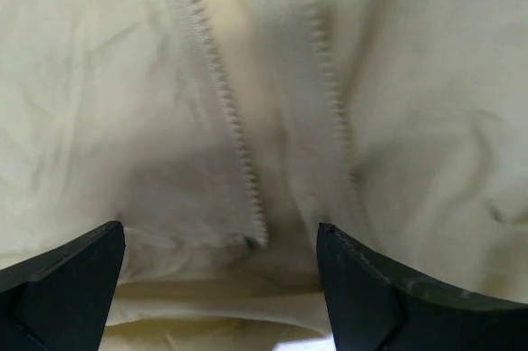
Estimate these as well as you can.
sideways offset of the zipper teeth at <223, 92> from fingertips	right: 0.2 cm
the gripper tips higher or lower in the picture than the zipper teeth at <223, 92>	lower
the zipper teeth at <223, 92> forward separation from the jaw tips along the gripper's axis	2.5 cm
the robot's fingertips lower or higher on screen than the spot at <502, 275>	higher
